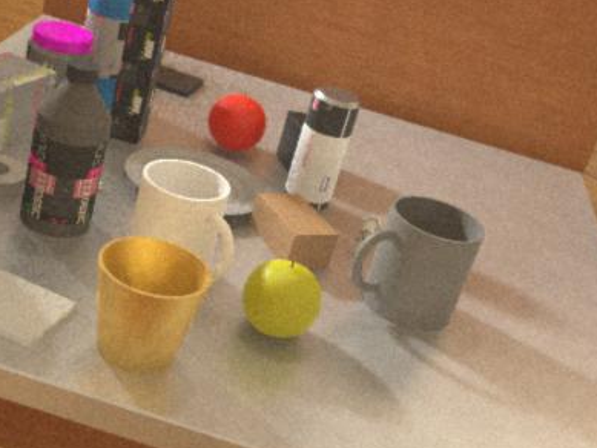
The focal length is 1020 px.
Camera distance of point <88, 283>?
A: 35.4 in
B: 17.5 in
C: 24.9 in
A
What's the depth of point <137, 97> in this frame?
A: 23.6 in
B: 88.8 in
C: 12.2 in
D: 45.8 in
D
Is the mug seen at <419, 263> at less than 30 in from the camera?
A: No
B: Yes
A
How far from the cup seen at <141, 318> is point <531, 442>?
A: 56.1 in
B: 27.7 in
C: 13.7 in
C
How far back from the lens is the cup seen at <141, 318>?
A: 73.7 in
B: 47.1 in
C: 30.2 in
C
What's the distance to the bottle seen at <114, 3> from the camera position?
A: 15.1 in
B: 8.6 in
C: 47.1 in
D: 26.7 in
C
Compare the depth of point <160, 94> and point <304, 278>; which is closer to the camera?
A: point <304, 278>
B: point <160, 94>
A
